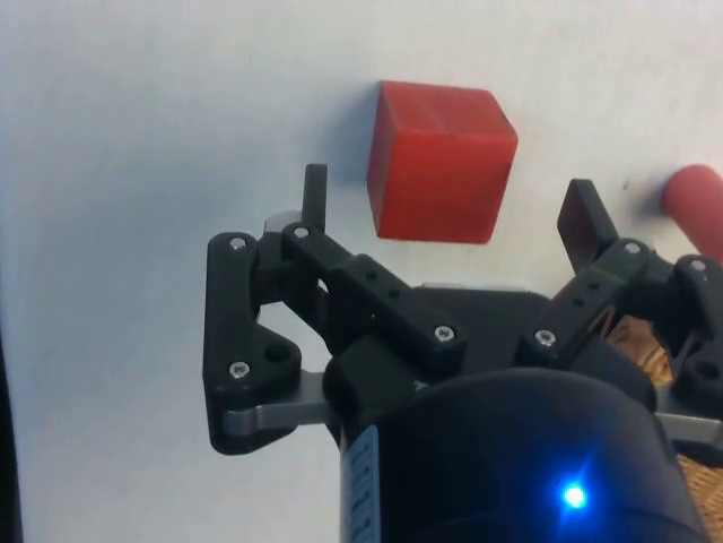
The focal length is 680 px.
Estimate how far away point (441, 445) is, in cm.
11.1
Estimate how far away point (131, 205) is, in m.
0.318
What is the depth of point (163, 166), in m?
0.308
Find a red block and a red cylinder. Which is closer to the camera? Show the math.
Red block: pixel (445, 140), depth ≈ 25.7 cm
Red cylinder: pixel (691, 203), depth ≈ 31.6 cm
Compare the depths: 25.7 < 31.6
Closer to the camera: red block
